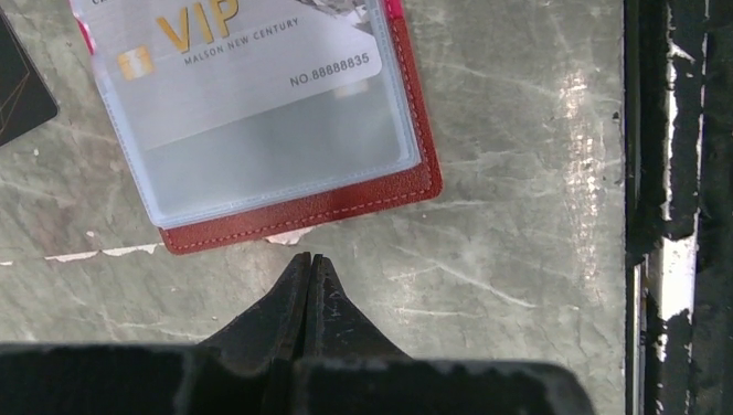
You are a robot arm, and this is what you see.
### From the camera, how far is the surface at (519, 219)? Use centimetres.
That's 16 cm.

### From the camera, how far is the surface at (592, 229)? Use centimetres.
That's 16 cm.

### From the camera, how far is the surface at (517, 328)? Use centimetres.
That's 18 cm.

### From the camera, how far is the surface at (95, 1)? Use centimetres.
That's 15 cm.

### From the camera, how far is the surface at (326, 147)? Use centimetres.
That's 15 cm.

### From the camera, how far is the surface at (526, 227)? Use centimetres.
That's 16 cm.

